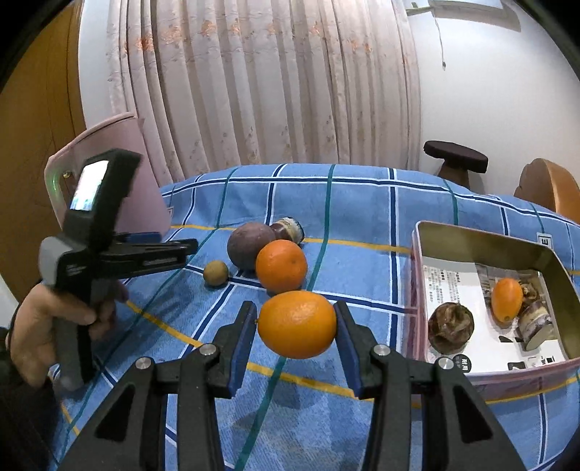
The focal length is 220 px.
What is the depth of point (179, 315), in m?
0.186
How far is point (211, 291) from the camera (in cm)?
21.0
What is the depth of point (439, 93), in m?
1.424
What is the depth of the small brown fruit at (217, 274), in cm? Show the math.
True size ≈ 2.8 cm
Opposite edges: (202, 274), (230, 274)
Apparent size = 230 - 202 = 28 px
Depth = focal length · true size / apparent size = 220 · 2.8 / 28 = 22.0 cm
